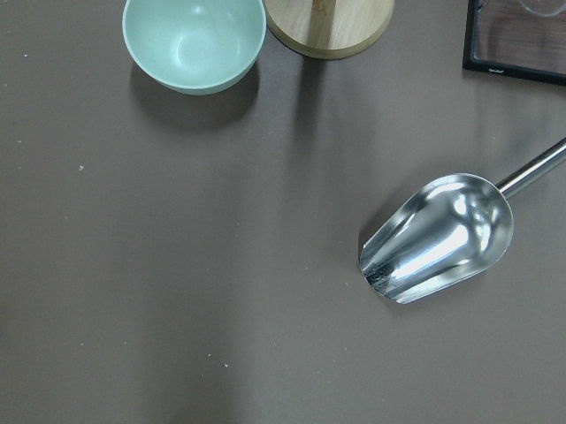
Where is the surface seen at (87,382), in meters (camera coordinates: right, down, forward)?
(-0.188, 0.164, 0.390)

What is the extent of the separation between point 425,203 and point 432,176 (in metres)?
0.049

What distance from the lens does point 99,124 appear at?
425 millimetres

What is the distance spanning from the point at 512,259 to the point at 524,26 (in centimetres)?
25.8

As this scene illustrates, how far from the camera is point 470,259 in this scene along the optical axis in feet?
1.304

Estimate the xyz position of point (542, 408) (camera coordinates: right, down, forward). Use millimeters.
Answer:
(258, 198, 406)

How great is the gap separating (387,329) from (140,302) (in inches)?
9.73

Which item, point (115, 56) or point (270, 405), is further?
point (115, 56)

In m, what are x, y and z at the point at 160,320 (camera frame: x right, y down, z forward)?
(-0.121, 0.108, 0.401)

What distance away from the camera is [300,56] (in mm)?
445

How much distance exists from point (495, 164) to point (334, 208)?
18.1 cm

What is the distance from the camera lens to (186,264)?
409 mm

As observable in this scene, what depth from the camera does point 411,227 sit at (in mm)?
398

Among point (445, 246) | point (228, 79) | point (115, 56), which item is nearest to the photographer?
point (228, 79)

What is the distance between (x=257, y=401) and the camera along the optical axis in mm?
395

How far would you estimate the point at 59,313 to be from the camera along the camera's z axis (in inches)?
15.65

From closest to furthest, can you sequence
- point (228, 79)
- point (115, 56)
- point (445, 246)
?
1. point (228, 79)
2. point (445, 246)
3. point (115, 56)

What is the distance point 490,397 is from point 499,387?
1.4cm

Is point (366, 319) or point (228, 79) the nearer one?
point (228, 79)

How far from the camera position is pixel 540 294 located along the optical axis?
0.421 metres

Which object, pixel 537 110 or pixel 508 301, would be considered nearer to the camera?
pixel 508 301

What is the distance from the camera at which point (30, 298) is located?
1.307 feet

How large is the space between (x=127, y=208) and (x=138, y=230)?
0.086ft
